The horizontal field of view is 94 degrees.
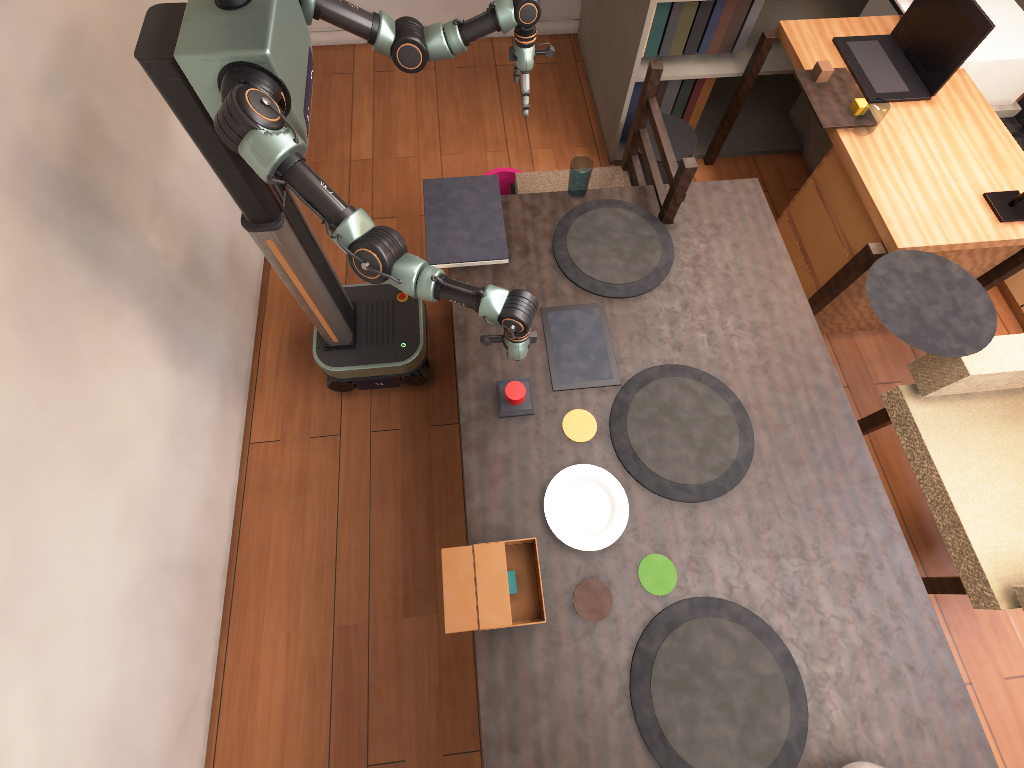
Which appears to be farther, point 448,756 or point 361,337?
point 361,337

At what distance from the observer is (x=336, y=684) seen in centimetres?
172.8

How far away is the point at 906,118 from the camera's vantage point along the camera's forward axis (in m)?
1.877

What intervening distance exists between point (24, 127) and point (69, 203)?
18.3 centimetres

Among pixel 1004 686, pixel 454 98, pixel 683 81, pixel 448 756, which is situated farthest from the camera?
pixel 454 98

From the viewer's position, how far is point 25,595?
1071mm

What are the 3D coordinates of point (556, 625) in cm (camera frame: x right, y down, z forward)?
(10.6, 57.5, 113.6)

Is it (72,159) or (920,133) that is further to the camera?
(920,133)

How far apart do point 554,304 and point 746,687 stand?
109.3 cm

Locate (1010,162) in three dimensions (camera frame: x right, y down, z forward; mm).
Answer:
(1873, -832, 1793)

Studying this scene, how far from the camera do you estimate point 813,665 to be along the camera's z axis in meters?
1.113

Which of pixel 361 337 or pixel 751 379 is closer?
pixel 751 379

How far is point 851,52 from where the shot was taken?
2.006m

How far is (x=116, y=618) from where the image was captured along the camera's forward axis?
1316 millimetres

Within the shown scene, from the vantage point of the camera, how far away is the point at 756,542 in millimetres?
1218

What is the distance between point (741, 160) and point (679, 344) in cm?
198.2

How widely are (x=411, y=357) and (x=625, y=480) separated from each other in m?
1.067

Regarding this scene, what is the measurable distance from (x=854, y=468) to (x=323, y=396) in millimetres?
1993

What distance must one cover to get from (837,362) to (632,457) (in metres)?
1.610

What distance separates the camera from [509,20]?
1.187 metres

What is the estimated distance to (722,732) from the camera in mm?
1043

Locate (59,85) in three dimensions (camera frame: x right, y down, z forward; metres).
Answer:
(-1.221, -0.806, 1.288)

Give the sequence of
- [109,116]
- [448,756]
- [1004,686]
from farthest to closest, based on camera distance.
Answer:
1. [1004,686]
2. [448,756]
3. [109,116]
